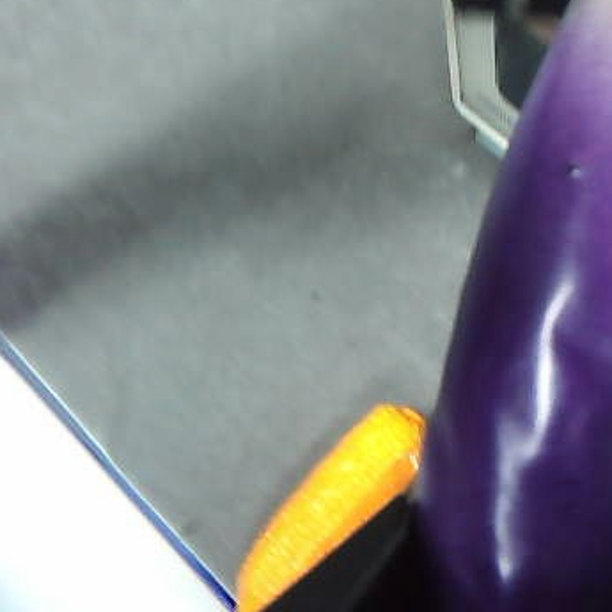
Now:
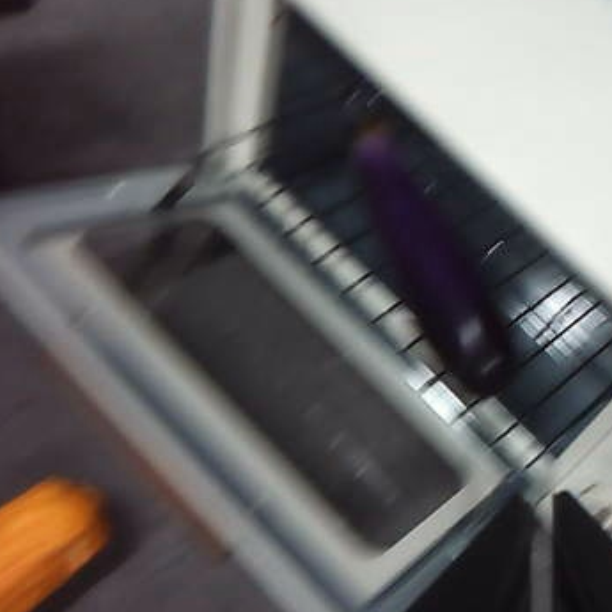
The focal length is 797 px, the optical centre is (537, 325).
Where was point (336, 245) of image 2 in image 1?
hidden
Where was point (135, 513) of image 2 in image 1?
hidden
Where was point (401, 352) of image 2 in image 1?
out of view
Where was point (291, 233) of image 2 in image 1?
hidden
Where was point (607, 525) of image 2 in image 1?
out of view
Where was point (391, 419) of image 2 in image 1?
out of view
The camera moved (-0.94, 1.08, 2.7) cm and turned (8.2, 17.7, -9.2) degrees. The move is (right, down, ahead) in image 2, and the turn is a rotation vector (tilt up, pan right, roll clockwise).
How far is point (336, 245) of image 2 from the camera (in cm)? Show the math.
Match in image 1: hidden, so can't triangulate
Depth ≈ 47.2 cm
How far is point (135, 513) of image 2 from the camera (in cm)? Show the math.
Match in image 1: hidden, so can't triangulate
Depth ≈ 40.9 cm
